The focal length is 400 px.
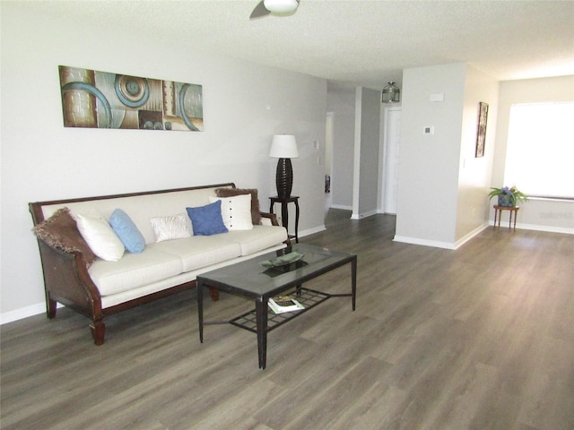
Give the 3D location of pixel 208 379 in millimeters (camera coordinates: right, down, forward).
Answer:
(-470, 985, 2383)

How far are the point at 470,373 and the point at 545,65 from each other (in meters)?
4.57

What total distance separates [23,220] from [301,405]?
2.59 metres

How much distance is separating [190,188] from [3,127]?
174 cm

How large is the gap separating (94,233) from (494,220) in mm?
6283

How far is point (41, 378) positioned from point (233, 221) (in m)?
2.20

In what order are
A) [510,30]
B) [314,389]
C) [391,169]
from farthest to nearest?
[391,169] > [510,30] > [314,389]

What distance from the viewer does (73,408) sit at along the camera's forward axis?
211 centimetres

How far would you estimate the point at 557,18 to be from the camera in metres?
3.17

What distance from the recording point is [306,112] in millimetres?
5879

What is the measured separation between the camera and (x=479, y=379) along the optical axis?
2.37 metres

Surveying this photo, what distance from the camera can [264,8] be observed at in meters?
2.47

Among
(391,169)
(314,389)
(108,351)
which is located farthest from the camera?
(391,169)

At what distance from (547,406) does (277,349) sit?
1580 mm

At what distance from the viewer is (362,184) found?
293 inches

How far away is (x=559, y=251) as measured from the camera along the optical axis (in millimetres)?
5285

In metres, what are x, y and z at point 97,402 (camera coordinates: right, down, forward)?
(-1.03, 1.02, 2.16)

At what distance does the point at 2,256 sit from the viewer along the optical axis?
10.2 ft

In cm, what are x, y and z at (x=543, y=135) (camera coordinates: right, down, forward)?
(413, -128, 640)

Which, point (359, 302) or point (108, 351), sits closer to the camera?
point (108, 351)

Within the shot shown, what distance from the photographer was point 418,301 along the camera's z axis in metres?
3.56

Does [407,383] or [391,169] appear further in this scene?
[391,169]

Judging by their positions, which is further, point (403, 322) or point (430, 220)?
point (430, 220)
